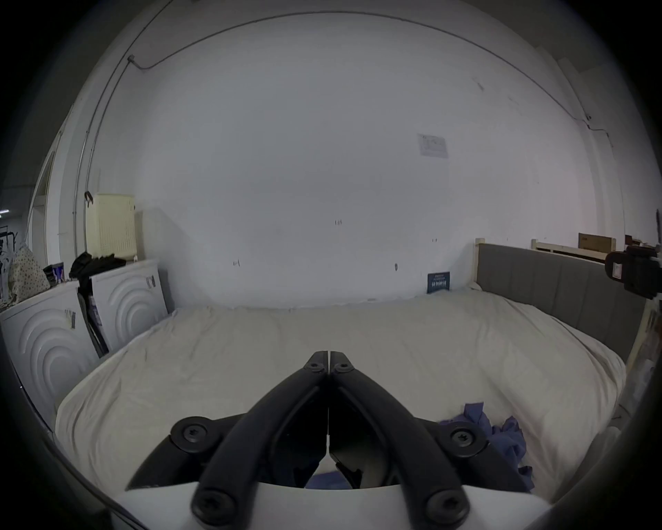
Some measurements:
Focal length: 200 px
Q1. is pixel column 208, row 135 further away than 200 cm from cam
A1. no

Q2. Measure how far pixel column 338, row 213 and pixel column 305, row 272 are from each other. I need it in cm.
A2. 33.8 cm

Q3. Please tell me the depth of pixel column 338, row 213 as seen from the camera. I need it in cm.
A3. 93.4 cm

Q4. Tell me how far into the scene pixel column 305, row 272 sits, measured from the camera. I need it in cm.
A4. 97.9 cm

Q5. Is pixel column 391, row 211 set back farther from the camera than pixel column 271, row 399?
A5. yes

